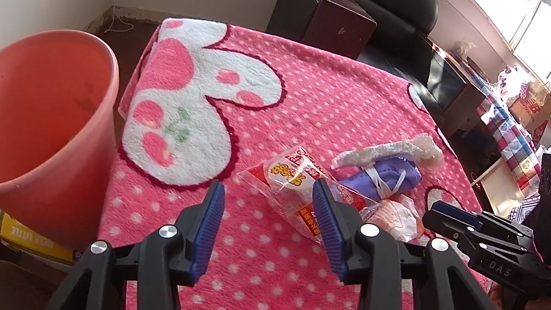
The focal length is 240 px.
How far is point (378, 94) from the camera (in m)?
0.412
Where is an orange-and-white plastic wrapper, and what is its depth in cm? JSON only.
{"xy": [286, 178], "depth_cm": 18.0}
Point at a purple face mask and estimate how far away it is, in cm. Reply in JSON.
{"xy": [393, 170], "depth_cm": 21.6}
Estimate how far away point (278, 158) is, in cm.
19.4
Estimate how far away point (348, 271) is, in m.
0.062
